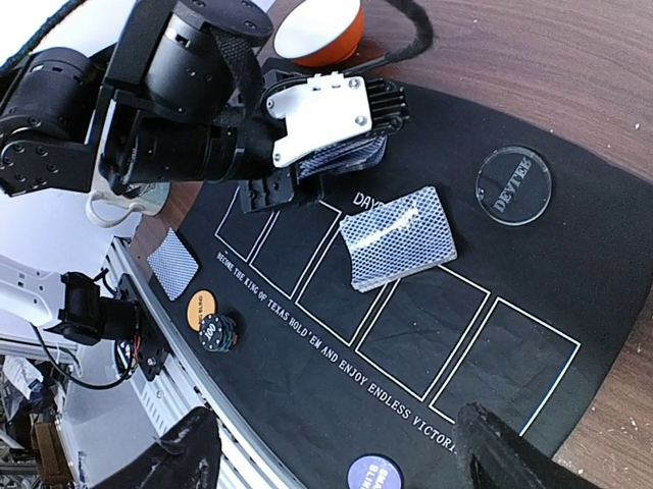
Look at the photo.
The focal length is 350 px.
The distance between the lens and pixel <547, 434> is 17.3 cm.
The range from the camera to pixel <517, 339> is 21.0 cm.
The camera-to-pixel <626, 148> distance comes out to 19.7 cm.
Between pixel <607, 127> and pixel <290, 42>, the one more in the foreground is pixel <607, 127>.
